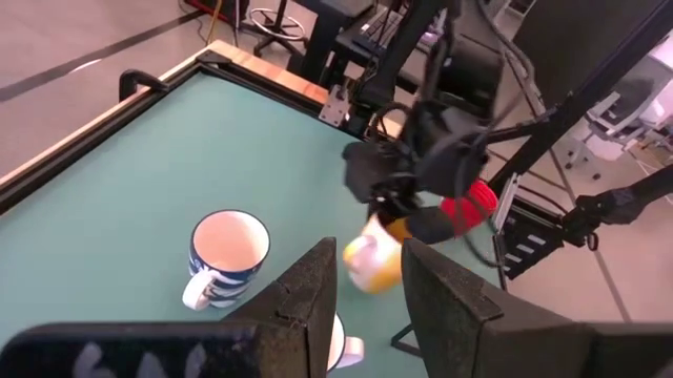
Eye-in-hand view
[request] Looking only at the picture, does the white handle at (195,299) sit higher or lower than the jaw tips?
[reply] Lower
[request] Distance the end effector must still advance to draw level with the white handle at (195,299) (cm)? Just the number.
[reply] 18.8
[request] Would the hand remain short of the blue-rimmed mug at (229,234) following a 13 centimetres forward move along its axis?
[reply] Yes
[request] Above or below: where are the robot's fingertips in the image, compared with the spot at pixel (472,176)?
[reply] Below
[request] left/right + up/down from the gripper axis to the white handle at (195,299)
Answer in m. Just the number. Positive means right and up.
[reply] [-0.157, -0.164]
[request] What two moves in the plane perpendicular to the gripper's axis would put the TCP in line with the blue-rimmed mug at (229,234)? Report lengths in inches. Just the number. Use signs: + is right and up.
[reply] [-5.2, -4.6]
